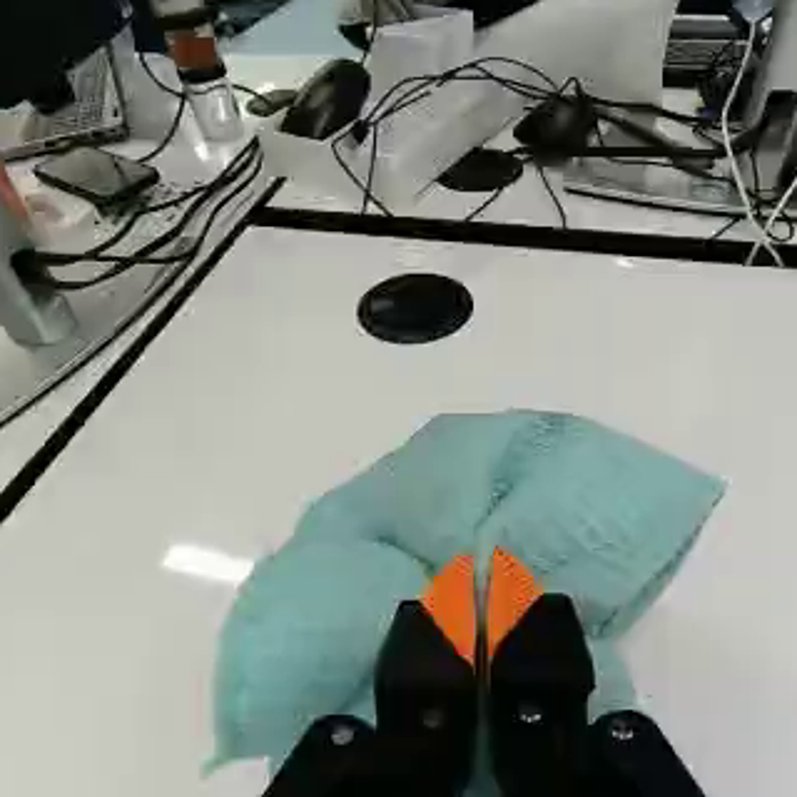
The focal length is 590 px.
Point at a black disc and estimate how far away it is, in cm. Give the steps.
Location: (417, 307)
Edge pixels: (359, 308), (471, 308)
Size in the image = 471 − 359 = 112 px
Real size ≈ 8.5 cm
Distance = focal length × real size / size in the image = 590 × 8.5 / 112 = 44.8 cm
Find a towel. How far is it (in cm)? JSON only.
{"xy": [598, 511], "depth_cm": 21.2}
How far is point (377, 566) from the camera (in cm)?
20.1
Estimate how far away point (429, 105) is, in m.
0.557
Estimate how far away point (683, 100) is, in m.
0.655
